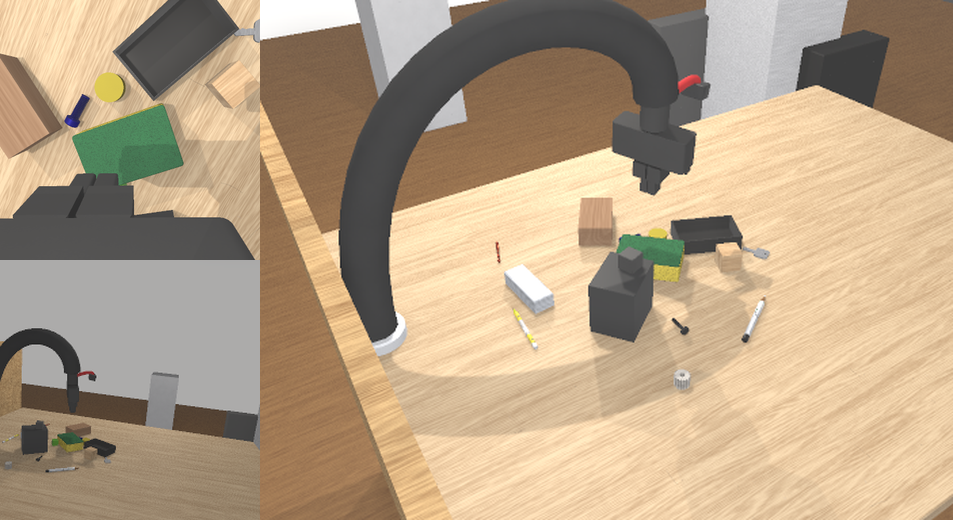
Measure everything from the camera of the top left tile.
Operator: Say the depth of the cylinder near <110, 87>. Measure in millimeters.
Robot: 280 mm
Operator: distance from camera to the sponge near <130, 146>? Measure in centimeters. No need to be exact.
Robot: 27 cm
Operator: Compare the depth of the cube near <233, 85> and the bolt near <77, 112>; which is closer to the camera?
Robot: the cube
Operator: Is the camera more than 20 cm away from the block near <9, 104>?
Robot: yes
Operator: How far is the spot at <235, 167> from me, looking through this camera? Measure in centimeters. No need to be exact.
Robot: 30 cm
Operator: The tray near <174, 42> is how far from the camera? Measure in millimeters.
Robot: 280 mm
